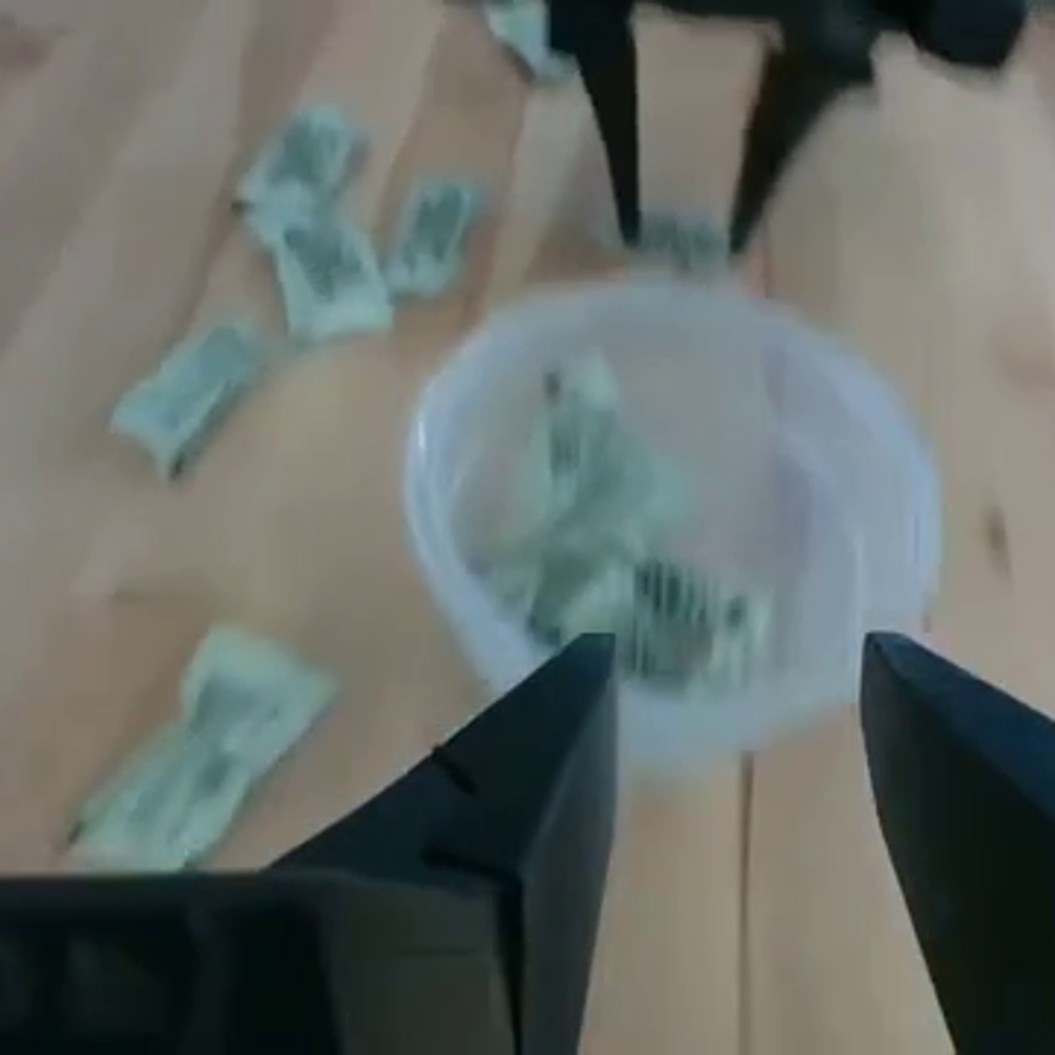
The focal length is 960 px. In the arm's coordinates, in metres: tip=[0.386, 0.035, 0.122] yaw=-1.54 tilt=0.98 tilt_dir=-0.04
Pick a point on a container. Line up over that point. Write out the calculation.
Container: pixel (757, 405)
Spot straight below the gripper: (651, 941)
Gap right in the picture ≈ 0.017 m
Gap up in the picture ≈ 0.108 m
Picture right, in the arm's axes = (cos(yaw), sin(yaw)) = (cos(-1.54), sin(-1.54)) = (0.031, -1.000)
Picture up, in the arm's axes = (-sin(yaw), cos(yaw)) = (1.000, 0.031)
Move = gap right * picture right + gap up * picture up = 0.017 * (0.031, -1.000) + 0.108 * (1.000, 0.031) = (0.109, -0.014) m
New position = tip + move = (0.386, 0.035) + (0.109, -0.014) = (0.495, 0.021) m
Length of the move = sqrt(0.109^2 + (-0.014)^2) = 0.110 m
Already lined up (within 0.02 m)? 0.110 >= 0.02, so no
